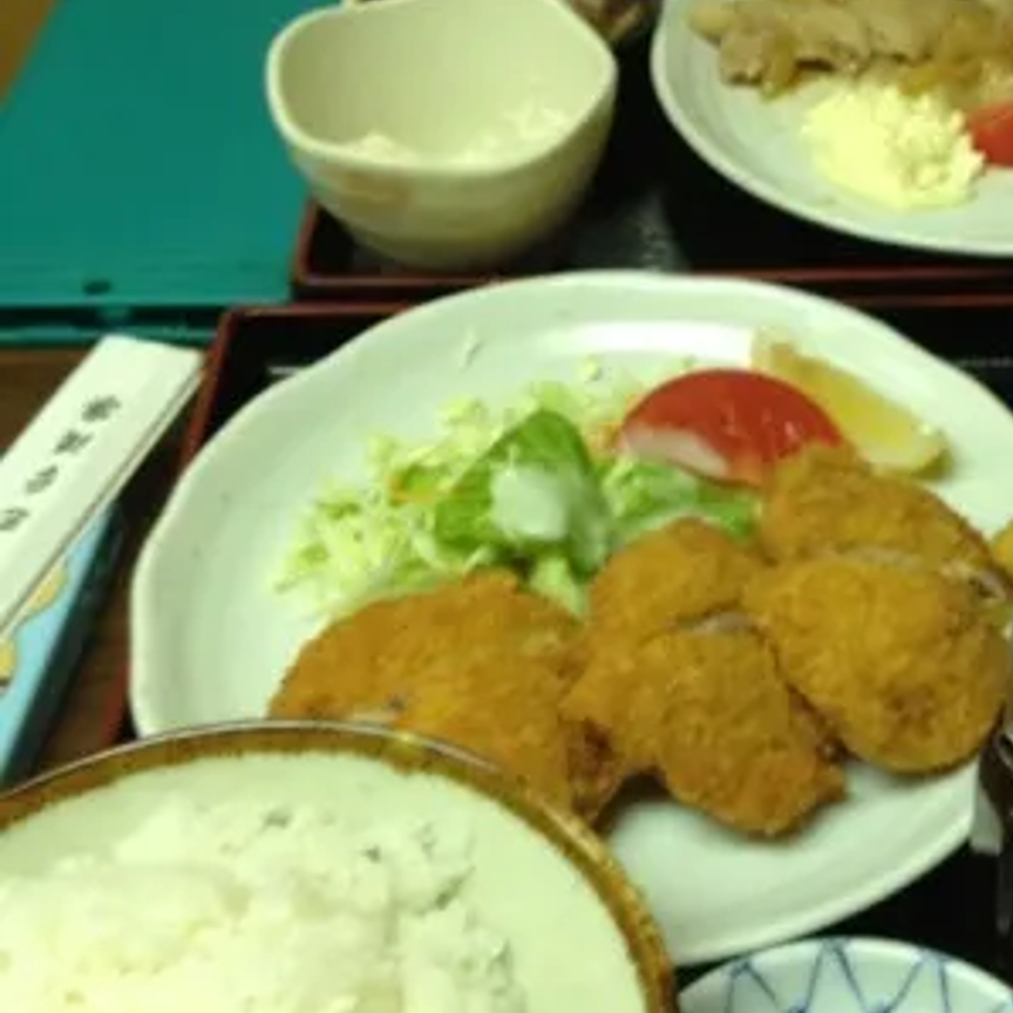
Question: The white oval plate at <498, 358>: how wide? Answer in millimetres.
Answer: About 212 mm

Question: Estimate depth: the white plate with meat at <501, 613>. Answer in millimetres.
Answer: About 734 mm

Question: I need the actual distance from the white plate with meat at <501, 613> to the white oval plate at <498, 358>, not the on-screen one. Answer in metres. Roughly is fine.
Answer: About 0.12 m

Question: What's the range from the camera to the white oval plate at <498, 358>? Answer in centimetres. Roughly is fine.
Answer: About 83 cm

